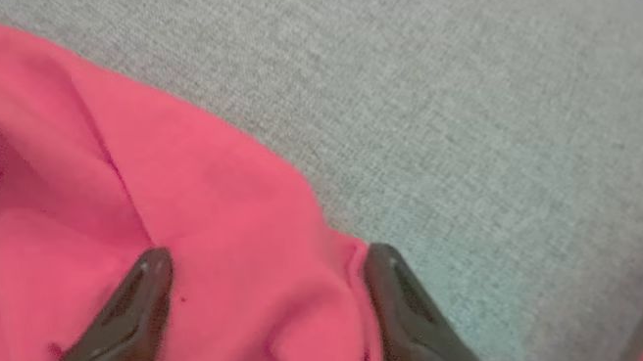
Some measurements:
farther item, the red folds at pixel (24, 221) vs the spot at (479, 8): the spot at (479, 8)
closer: the spot at (514, 160) or the spot at (104, 248): the spot at (104, 248)
distance from camera to the spot at (588, 100): 153 millimeters
the spot at (408, 315) camera distance: 84 millimeters
the spot at (554, 251) range from camera: 131 millimeters
real distance the spot at (541, 201) to the red folds at pixel (24, 221): 129 millimeters
